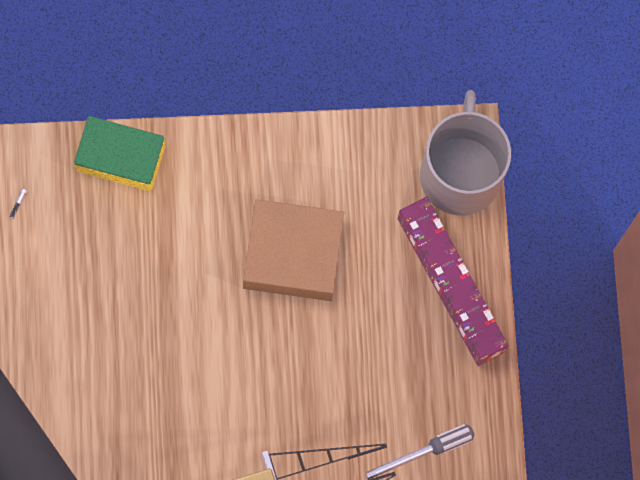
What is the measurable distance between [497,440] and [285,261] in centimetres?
30.2

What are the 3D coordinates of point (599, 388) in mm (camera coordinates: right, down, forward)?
(409, 218, 3215)

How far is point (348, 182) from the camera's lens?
2.45m

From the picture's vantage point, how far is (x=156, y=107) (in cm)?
329.9

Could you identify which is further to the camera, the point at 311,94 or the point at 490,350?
the point at 311,94

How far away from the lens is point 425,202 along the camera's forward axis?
2.41m

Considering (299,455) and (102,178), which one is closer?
(299,455)

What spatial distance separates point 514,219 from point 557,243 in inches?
2.88

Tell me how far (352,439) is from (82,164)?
422 millimetres

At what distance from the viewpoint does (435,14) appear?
334.8 centimetres

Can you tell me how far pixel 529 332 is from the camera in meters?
3.23

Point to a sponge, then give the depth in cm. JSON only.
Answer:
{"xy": [119, 153], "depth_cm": 241.6}

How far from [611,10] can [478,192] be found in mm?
1082

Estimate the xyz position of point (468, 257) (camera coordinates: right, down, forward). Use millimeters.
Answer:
(165, 19, 2435)

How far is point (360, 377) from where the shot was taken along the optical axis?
2.40 metres

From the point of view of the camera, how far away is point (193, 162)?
2452mm

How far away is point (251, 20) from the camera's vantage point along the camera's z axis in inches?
131.38

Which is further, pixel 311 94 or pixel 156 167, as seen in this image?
pixel 311 94
